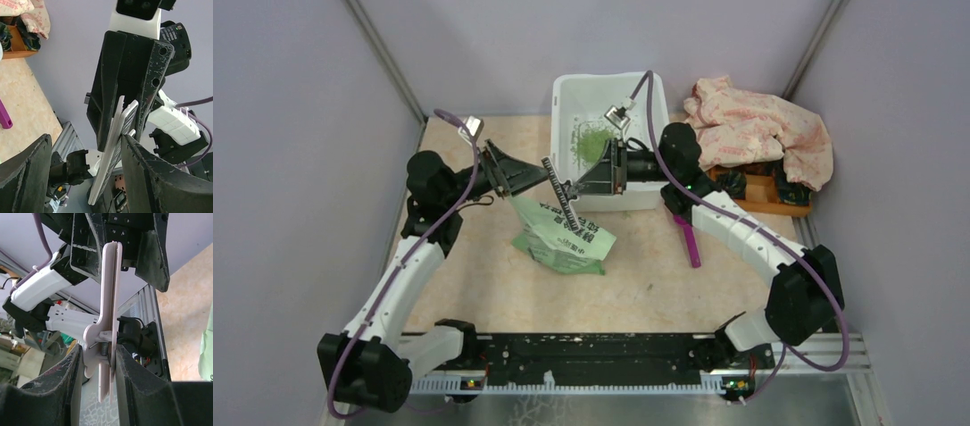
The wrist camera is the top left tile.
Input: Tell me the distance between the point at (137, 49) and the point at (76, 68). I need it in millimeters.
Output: 643 millimeters.
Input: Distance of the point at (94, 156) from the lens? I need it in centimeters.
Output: 60.8 centimeters.
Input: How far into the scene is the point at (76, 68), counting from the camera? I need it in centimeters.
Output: 86.2 centimeters.
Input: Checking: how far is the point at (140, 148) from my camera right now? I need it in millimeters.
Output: 115 millimeters.
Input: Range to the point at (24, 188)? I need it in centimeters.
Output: 7.9 centimeters.
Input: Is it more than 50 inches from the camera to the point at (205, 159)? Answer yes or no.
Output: No.
